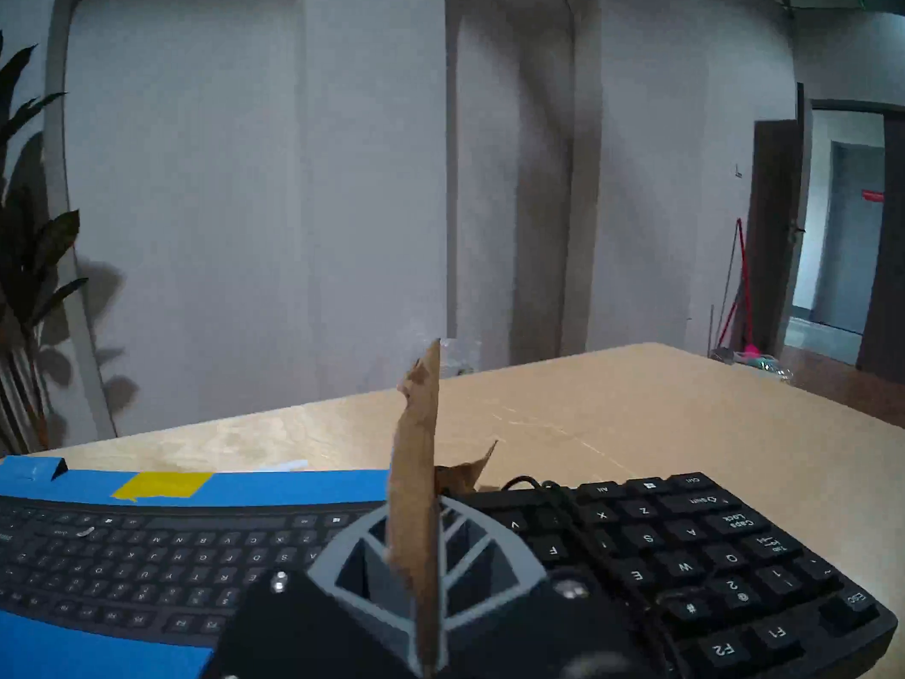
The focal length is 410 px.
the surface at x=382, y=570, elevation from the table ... 3.1 inches
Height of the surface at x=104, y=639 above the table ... 0.0 inches
